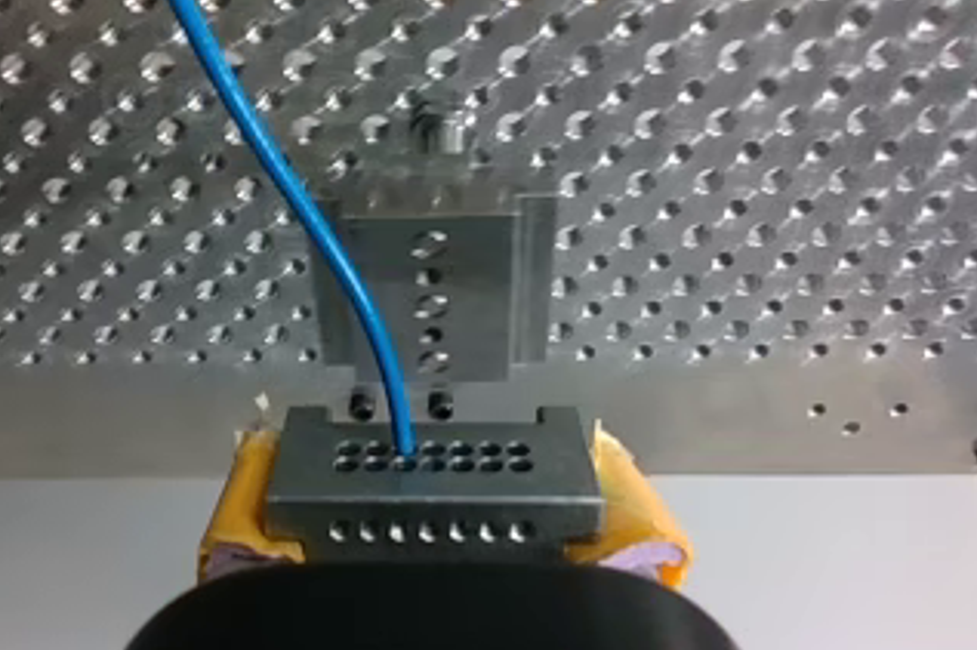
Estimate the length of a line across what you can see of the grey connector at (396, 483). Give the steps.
True size ~ 4.1 cm
Edge pixels: (266, 483), (599, 483)
Size in the image = 599 - 266 = 333 px
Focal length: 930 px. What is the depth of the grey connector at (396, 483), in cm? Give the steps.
Distance from the camera = focal length * true size / size in the image = 930 * 4.1 / 333 = 11.5 cm
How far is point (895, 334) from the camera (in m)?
0.324
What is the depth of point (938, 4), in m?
0.247
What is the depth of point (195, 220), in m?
0.298
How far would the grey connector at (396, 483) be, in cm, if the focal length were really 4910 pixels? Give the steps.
Distance from the camera = focal length * true size / size in the image = 4910 * 4.1 / 333 = 60.5 cm
